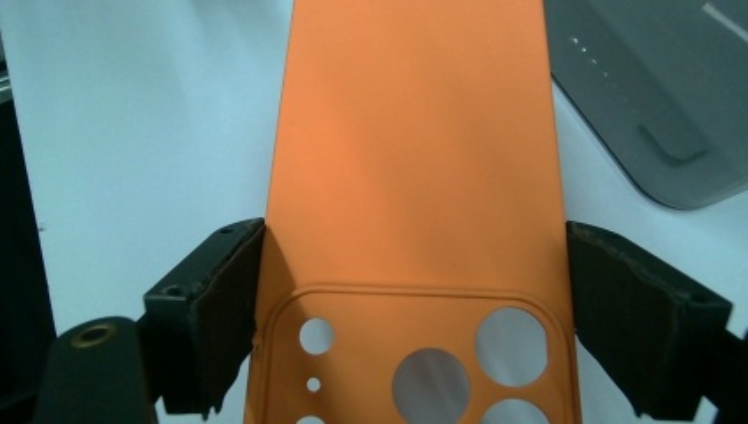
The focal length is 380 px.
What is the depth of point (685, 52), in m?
0.178
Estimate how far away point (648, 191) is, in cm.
15.6
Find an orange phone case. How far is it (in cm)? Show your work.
Location: (417, 235)
Edges: (267, 212), (561, 212)
Size in the image = 561 − 267 = 294 px
True size ≈ 6.5 cm
Depth = focal length × true size / size in the image = 380 × 6.5 / 294 = 8.4 cm
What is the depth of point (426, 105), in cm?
9.1
